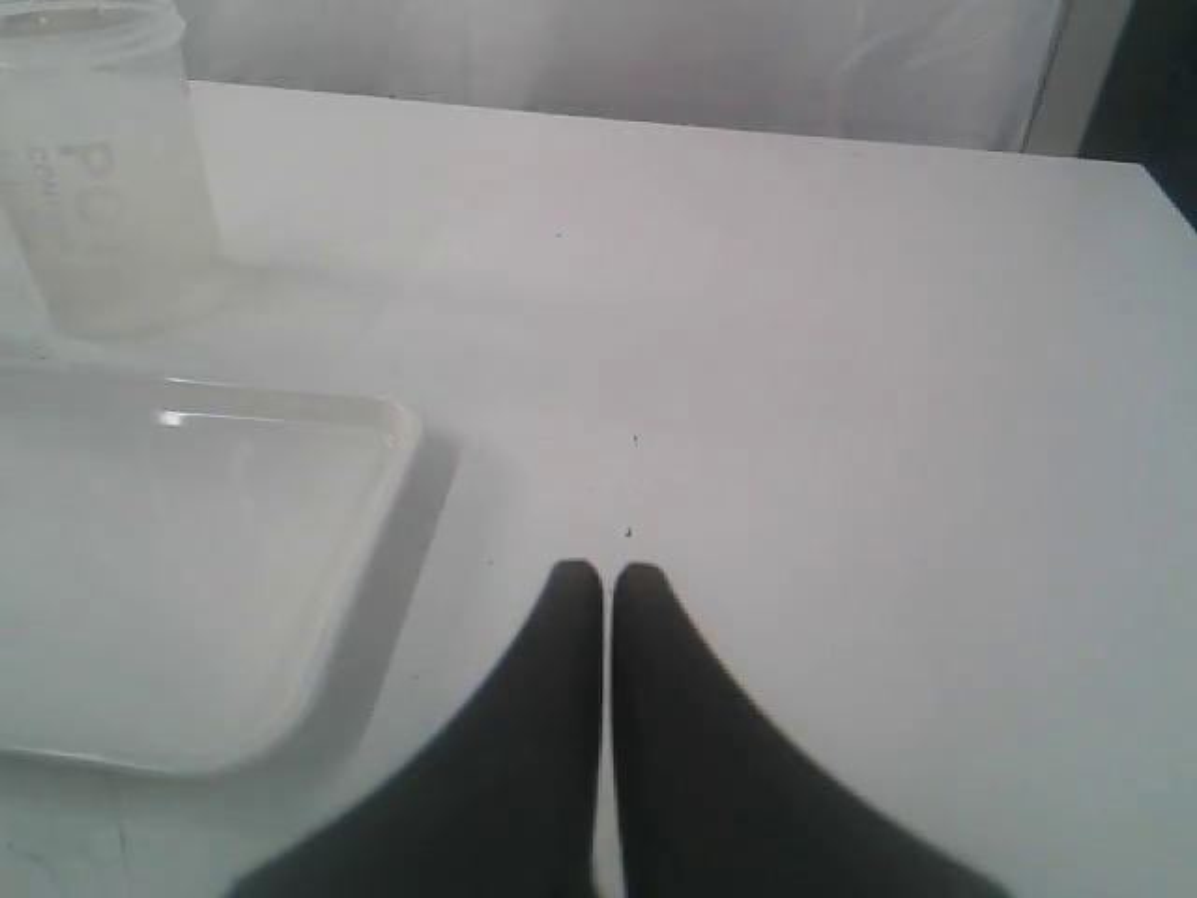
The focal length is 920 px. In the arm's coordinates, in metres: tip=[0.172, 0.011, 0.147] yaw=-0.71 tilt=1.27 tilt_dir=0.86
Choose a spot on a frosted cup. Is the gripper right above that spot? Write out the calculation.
Frosted cup: at (105, 201)
Where the gripper would land: below the picture
Offset right in the picture ~ -0.218 m
Offset up in the picture ~ 0.310 m
Picture right, in the arm's axes = (cos(yaw), sin(yaw)) = (cos(-0.71), sin(-0.71)) = (0.758, -0.652)
Picture up, in the arm's axes = (-sin(yaw), cos(yaw)) = (0.652, 0.758)
Move = offset right * picture right + offset up * picture up = -0.218 * (0.758, -0.652) + 0.310 * (0.652, 0.758) = (0.037, 0.377) m
New position = tip + move = (0.172, 0.011) + (0.037, 0.377) = (0.209, 0.388) m
Distance to move = sqrt(0.037**2 + 0.377**2) = 0.379 m
Lined up (within 0.02 m)? 0.379 >= 0.02, so no
